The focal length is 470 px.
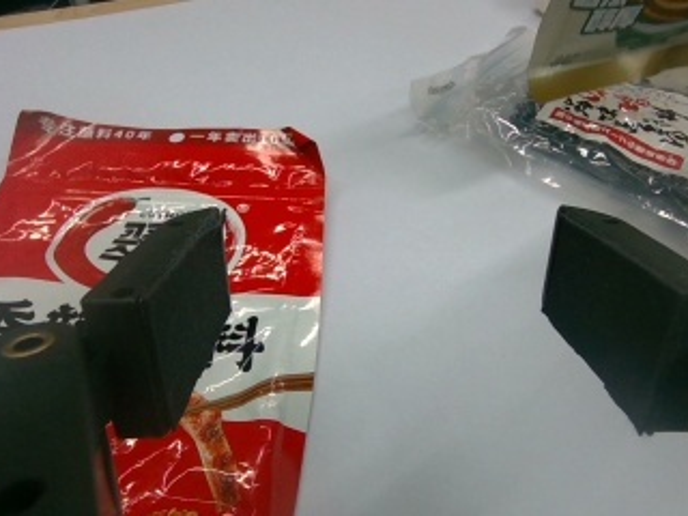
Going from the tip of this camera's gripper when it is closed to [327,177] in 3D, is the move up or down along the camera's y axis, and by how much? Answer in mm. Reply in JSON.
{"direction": "up", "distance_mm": 40}

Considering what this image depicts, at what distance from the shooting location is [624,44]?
8.22 inches

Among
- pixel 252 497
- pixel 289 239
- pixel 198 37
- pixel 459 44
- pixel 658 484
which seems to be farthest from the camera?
pixel 459 44

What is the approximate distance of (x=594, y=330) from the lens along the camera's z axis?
92 mm

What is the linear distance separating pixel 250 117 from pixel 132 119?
0.070m

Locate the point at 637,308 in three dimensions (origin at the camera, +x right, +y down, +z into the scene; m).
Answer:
(0.052, 0.009, 0.081)

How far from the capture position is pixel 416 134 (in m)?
0.295

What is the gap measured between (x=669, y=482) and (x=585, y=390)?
40mm

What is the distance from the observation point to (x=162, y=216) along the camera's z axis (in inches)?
8.90

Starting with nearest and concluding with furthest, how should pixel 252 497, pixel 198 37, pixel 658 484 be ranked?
pixel 252 497
pixel 658 484
pixel 198 37

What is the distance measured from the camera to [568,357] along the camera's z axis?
7.63 inches

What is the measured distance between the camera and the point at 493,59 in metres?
0.352

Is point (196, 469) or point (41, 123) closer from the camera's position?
point (196, 469)

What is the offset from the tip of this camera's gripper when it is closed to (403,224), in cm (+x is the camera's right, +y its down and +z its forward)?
(2.2, -1.3, 13.2)

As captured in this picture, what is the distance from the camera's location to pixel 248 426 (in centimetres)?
15.7

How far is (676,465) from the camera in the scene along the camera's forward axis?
16.7 centimetres

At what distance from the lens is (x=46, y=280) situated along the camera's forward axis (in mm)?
194

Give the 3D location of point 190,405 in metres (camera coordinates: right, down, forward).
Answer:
(-0.053, 0.051, 0.162)

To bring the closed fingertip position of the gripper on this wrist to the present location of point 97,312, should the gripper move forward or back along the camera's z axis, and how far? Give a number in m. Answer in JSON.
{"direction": "back", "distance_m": 0.035}

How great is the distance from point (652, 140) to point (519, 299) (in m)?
0.149

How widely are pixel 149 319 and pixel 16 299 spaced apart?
14.8 centimetres

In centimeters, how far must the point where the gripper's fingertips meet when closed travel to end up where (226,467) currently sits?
9.1

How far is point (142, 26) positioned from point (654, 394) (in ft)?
1.339

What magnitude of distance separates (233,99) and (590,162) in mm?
222

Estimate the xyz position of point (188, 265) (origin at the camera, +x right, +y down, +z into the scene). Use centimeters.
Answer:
(-2.9, 0.1, 8.8)

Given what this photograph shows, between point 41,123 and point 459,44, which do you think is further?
point 459,44

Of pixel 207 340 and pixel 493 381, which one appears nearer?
pixel 207 340
